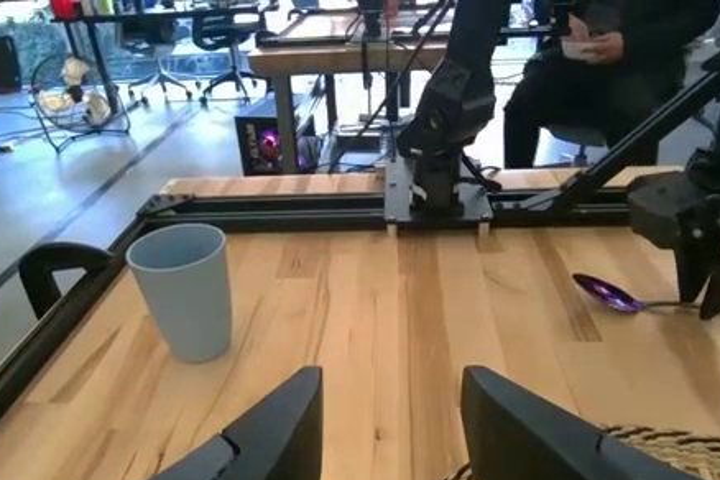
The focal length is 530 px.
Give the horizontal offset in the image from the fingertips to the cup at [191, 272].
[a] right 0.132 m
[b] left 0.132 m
[b] left 0.132 m
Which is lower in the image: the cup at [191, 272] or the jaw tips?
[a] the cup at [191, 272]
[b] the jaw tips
[b] the jaw tips
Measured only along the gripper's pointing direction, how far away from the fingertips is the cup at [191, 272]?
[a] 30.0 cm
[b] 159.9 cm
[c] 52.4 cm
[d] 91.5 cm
[a] 30.0 cm
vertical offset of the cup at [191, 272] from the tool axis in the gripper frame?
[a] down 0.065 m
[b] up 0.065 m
[a] down 0.065 m
